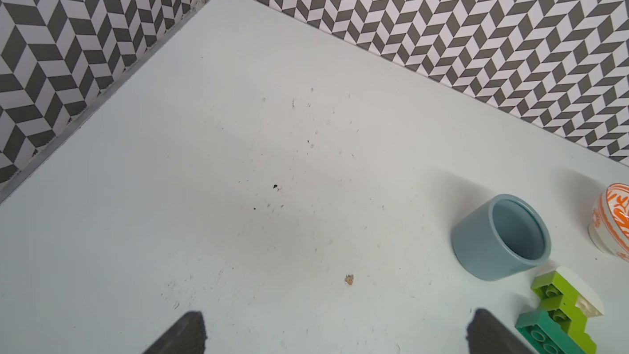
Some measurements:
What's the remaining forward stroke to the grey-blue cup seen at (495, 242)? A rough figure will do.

roughly 0.17 m

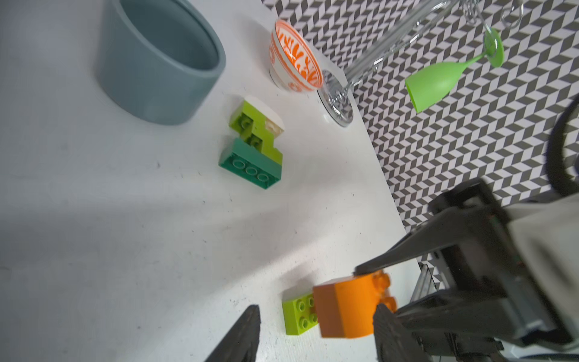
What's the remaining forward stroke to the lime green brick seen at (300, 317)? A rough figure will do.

roughly 0.07 m

